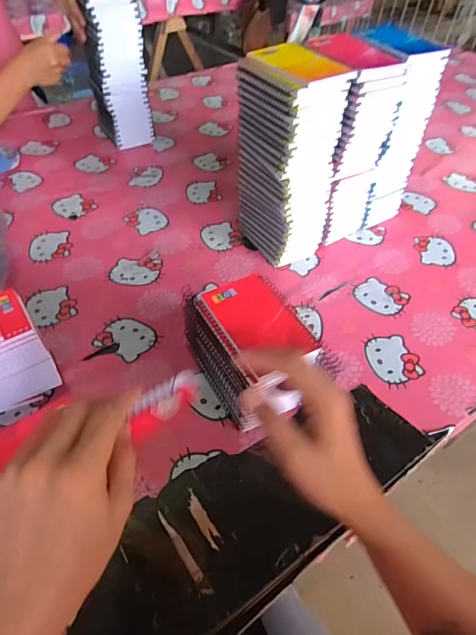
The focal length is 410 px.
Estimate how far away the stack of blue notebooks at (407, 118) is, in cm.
70.3
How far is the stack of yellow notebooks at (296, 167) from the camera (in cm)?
65.1
